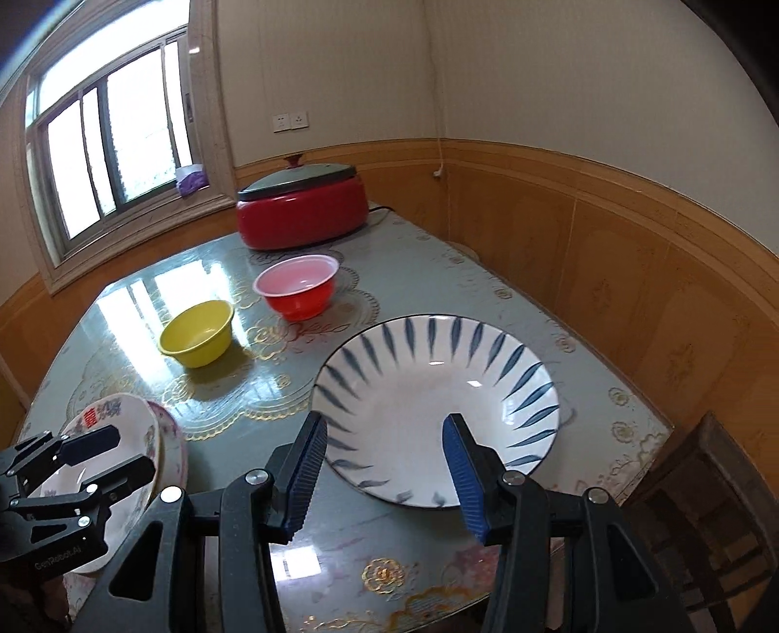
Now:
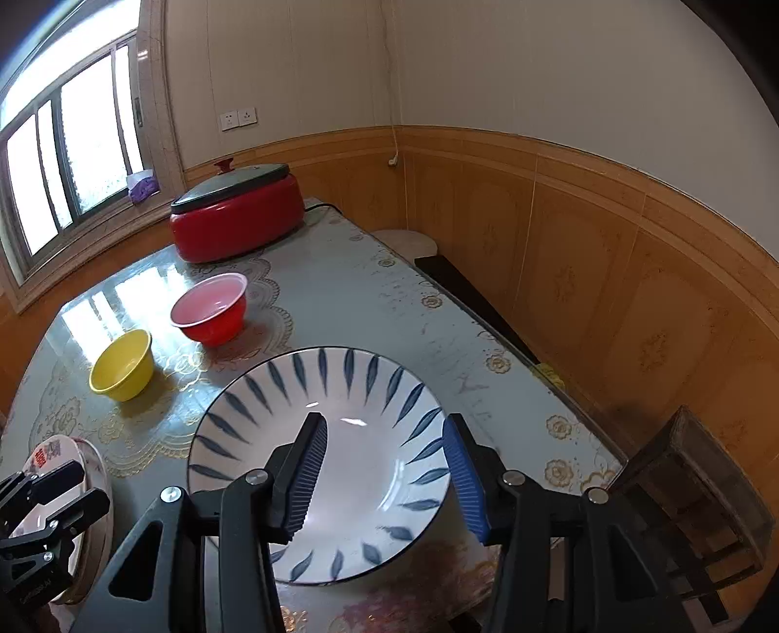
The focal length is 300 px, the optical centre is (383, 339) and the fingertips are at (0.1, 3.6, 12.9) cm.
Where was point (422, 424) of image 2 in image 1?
[523, 379]
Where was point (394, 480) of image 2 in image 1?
[499, 429]
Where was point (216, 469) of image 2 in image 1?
[336, 420]
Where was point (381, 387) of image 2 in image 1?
[484, 350]
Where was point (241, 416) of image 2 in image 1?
[354, 372]
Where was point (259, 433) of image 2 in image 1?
[368, 390]
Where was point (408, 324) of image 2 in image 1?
[487, 309]
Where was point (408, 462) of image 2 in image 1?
[512, 411]
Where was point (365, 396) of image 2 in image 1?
[468, 359]
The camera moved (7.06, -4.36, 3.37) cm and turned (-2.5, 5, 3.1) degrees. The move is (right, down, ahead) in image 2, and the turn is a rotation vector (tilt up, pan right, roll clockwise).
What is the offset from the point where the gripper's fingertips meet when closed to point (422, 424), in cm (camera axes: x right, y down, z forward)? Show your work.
Same point in image 1: (523, 379)
Lens distortion: too large to triangulate
Estimated depth: about 20.4 cm
Right of the camera: about 2.7 cm
Down from the camera: about 6.0 cm
Offset = (right, down, depth) - fingertips = (2.7, 6.0, 20.4) - (0.1, 3.6, 12.9) = (2.6, 2.4, 7.5) cm
Between the fingers? no
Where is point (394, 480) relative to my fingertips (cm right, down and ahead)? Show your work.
Same point in image 1: (499, 429)
Lens distortion: too large to triangulate
Estimated depth: about 20.2 cm
Right of the camera: about 0.8 cm
Down from the camera: about 10.3 cm
Offset = (right, down, depth) - fingertips = (0.8, 10.3, 20.2) - (0.1, 3.6, 12.9) = (0.7, 6.7, 7.3) cm
Between the fingers? no
